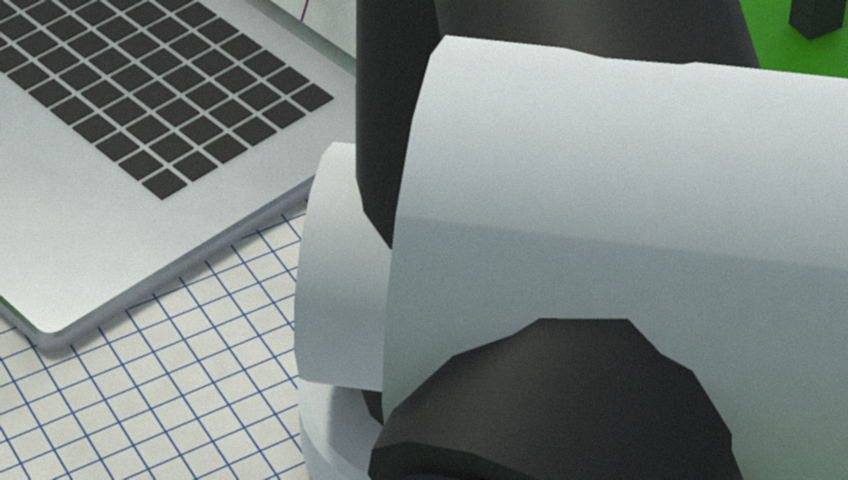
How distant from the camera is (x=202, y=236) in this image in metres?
0.948

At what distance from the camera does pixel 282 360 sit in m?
0.907

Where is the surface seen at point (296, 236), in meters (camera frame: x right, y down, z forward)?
(-0.062, -0.002, 0.965)

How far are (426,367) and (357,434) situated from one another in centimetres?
41.1

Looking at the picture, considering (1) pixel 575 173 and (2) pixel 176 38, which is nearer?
(1) pixel 575 173

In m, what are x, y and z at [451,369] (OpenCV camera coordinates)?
(0.006, 0.027, 0.418)

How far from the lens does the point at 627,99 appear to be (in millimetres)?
429

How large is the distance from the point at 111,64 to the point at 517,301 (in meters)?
0.659

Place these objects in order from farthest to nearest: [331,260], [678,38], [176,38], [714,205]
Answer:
[176,38] → [331,260] → [678,38] → [714,205]

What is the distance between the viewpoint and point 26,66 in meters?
1.038

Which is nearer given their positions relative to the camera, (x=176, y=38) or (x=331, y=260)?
(x=331, y=260)

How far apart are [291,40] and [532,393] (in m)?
0.670

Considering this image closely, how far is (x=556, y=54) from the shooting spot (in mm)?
450

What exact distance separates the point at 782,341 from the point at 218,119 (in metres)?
0.631

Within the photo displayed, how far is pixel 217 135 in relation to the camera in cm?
100.0

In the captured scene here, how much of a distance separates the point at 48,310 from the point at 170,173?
0.339ft

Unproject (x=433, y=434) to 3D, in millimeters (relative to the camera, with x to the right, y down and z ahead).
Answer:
(2, 40, 409)

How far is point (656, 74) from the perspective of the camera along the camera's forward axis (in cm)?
43.8

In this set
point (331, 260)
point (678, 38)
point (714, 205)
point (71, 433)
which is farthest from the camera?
point (71, 433)

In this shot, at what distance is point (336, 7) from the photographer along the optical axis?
1.034 m

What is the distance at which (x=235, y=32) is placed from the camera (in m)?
1.058

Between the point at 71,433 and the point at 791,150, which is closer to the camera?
the point at 791,150
